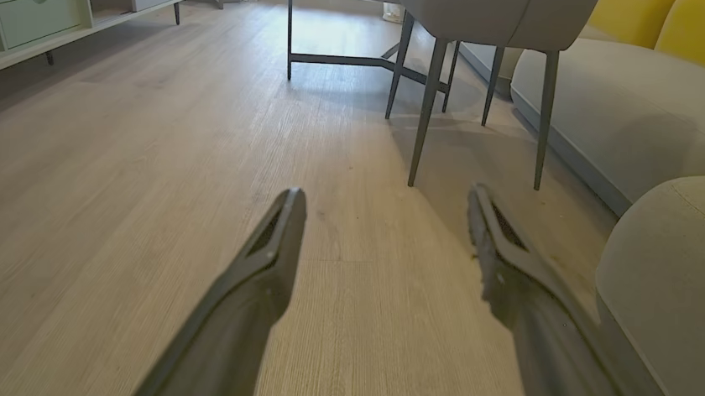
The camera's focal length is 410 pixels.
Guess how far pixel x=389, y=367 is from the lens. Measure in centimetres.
It's roughly 69.8 cm from the lens.

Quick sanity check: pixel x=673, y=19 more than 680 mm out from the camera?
yes

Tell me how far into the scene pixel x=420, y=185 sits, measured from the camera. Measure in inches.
Somewhere near 45.6 in.

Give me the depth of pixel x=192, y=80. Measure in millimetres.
It's roughly 1731 mm from the lens.

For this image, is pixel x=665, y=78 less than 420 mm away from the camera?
no

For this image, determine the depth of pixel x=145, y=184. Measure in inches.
Somewhere near 43.1 in.

